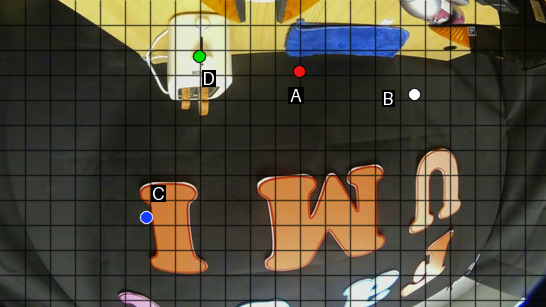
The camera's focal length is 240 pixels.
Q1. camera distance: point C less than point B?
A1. yes

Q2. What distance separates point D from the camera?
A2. Estimated at 33.9 centimetres.

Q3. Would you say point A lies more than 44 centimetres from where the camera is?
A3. yes

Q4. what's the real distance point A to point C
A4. Best guess: 61.2 centimetres.

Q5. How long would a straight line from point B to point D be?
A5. That's roughly 67.1 centimetres.

